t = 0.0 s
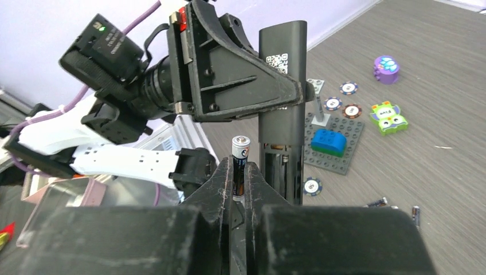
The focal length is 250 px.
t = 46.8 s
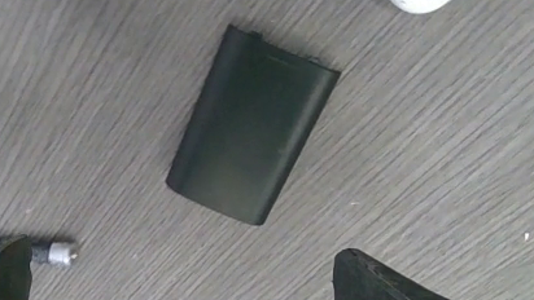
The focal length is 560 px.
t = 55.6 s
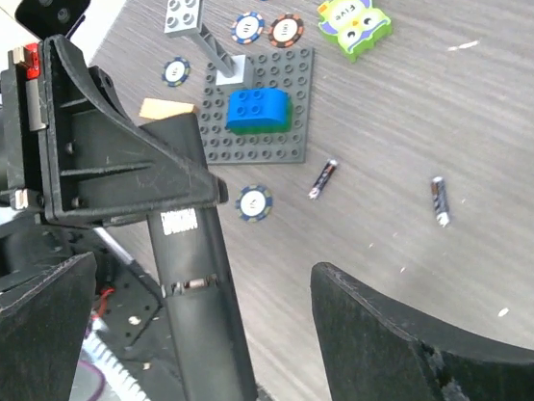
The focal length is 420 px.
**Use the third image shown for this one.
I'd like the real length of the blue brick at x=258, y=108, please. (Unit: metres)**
0.060 meters

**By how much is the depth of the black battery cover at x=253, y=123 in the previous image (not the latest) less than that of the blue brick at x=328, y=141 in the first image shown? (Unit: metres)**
0.294 meters

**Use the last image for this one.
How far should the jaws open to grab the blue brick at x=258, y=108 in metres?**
0.037 meters

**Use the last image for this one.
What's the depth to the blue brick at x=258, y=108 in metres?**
0.406 meters

